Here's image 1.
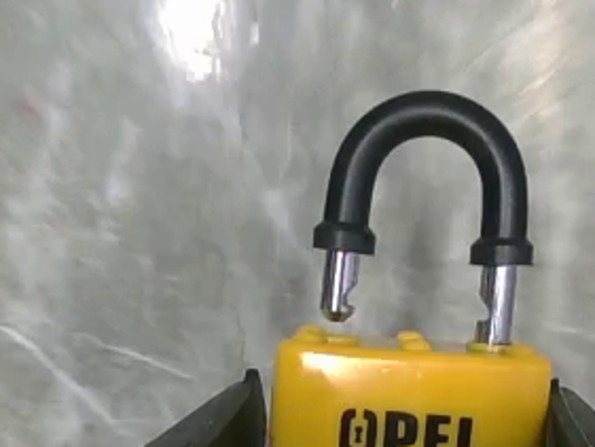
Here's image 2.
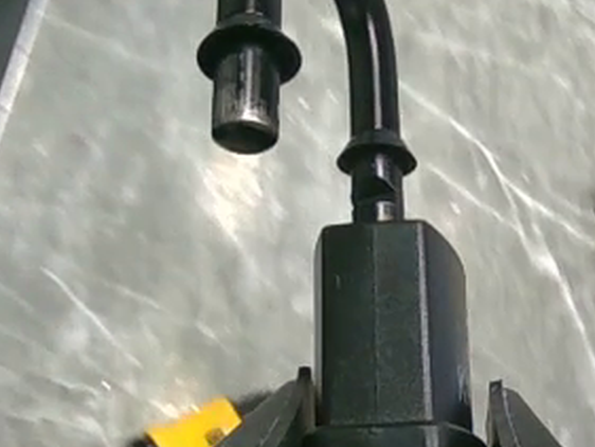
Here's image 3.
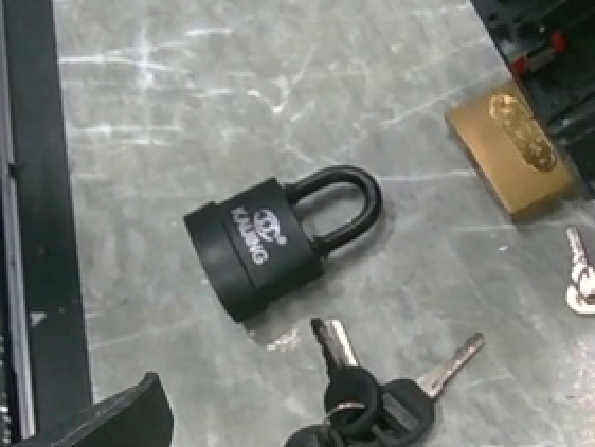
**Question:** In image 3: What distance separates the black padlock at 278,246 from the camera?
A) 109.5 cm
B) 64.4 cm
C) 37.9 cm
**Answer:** C

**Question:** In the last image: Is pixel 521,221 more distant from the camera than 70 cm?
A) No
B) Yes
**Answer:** A

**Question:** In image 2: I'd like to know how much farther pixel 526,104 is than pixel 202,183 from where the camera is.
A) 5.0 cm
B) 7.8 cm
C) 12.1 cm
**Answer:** B

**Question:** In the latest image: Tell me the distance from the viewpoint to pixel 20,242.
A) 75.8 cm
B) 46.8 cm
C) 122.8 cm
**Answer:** B

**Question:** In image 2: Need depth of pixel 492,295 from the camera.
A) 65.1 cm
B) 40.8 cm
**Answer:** B

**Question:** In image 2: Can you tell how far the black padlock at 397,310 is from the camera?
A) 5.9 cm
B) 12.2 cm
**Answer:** B

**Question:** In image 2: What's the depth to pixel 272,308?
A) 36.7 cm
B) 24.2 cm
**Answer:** A

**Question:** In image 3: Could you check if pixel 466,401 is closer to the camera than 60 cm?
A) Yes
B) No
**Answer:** A

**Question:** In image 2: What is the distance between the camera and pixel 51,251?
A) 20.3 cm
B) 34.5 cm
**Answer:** B

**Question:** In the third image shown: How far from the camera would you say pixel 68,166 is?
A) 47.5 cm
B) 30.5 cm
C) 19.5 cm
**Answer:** A

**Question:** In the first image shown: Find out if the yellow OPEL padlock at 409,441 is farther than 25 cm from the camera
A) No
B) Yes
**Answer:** A

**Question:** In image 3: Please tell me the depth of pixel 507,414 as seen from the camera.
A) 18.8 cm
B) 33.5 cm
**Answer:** B

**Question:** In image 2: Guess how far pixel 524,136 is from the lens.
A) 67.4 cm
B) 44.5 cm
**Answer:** B

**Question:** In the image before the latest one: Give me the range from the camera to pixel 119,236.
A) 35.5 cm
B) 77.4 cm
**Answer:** A

